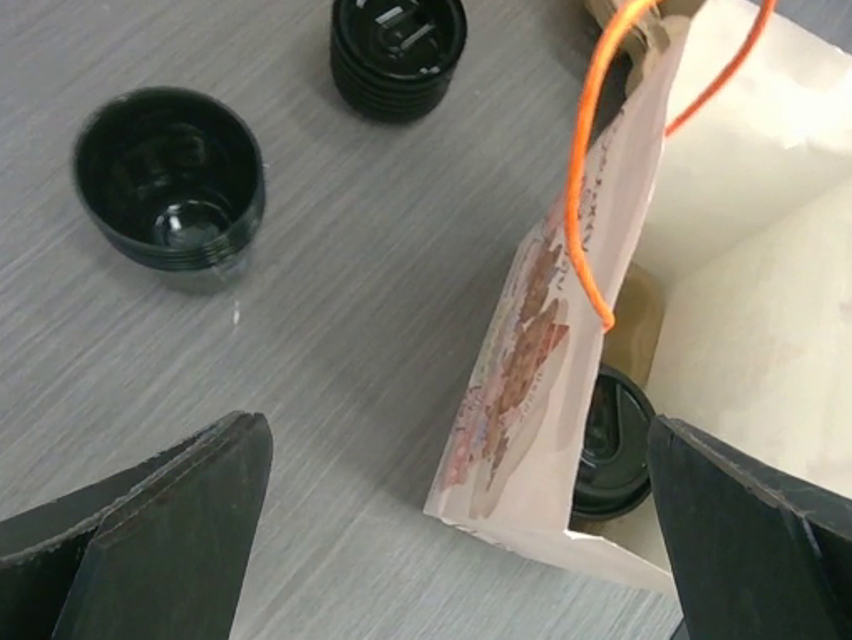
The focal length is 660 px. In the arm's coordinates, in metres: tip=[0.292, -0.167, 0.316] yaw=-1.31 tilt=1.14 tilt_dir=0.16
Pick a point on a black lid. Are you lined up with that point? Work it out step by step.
Black lid: pixel (613, 485)
Going straight down, the gripper lands at: (361, 485)
Error right in the image ≈ 0.120 m
Error up in the image ≈ -0.004 m
Image right, in the arm's axes = (cos(yaw), sin(yaw)) = (cos(-1.31), sin(-1.31)) = (0.258, -0.966)
Image up, in the arm's axes = (-sin(yaw), cos(yaw)) = (0.966, 0.258)
Move = error right * image right + error up * image up = 0.120 * (0.258, -0.966) + (-0.004) * (0.966, 0.258) = (0.027, -0.117) m
New position = tip + move = (0.292, -0.167) + (0.027, -0.117) = (0.319, -0.284) m
Distance to move = sqrt(0.027^2 + (-0.117)^2) = 0.120 m
Lined up (within 0.02 m)? 0.120 >= 0.02, so no
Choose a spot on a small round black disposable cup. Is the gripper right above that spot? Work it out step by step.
Small round black disposable cup: pixel (171, 183)
Going straight down, the gripper lands at: (361, 485)
Error right in the image ≈ -0.124 m
Error up in the image ≈ 0.173 m
Image right, in the arm's axes = (cos(yaw), sin(yaw)) = (cos(-1.31), sin(-1.31)) = (0.258, -0.966)
Image up, in the arm's axes = (-sin(yaw), cos(yaw)) = (0.966, 0.258)
Move = error right * image right + error up * image up = -0.124 * (0.258, -0.966) + 0.173 * (0.966, 0.258) = (0.135, 0.164) m
New position = tip + move = (0.292, -0.167) + (0.135, 0.164) = (0.427, -0.003) m
Distance to move = sqrt(0.135^2 + 0.164^2) = 0.212 m
Lined up (within 0.02 m)? 0.212 >= 0.02, so no
